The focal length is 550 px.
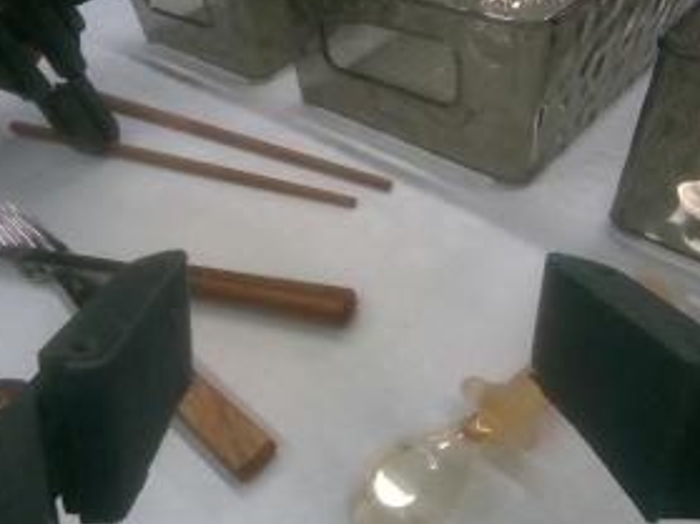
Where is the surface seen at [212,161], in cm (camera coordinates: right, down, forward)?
(-7.6, -5.5, 29.5)

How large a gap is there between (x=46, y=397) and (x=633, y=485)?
79 millimetres

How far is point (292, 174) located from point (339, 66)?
0.062 m

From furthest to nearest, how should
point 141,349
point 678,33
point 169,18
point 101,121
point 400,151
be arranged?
point 169,18 > point 101,121 > point 400,151 > point 678,33 > point 141,349

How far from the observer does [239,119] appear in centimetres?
32.1

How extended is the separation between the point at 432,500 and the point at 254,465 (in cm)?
5.5

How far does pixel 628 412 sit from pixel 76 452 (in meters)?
0.074

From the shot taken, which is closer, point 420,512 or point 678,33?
point 420,512

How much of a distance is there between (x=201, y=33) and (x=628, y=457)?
0.356 metres

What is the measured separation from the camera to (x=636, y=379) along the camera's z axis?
0.079 m

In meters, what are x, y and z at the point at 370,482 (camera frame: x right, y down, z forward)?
(0.006, 0.067, 0.168)

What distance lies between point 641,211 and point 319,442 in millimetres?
145

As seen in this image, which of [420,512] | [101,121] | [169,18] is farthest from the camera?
[169,18]

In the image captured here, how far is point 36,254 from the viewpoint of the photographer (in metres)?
0.243

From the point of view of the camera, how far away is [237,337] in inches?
8.34

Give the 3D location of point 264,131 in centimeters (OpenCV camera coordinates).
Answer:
(-4.9, -7.5, 30.9)

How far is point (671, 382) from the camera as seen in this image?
0.237 ft

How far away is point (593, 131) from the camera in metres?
0.272

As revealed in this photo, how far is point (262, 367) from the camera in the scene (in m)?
0.201

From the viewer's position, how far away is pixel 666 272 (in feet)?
0.691

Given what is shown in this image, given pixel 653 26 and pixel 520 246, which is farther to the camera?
pixel 653 26

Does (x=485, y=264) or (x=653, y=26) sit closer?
(x=485, y=264)

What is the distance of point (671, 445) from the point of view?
0.073 metres
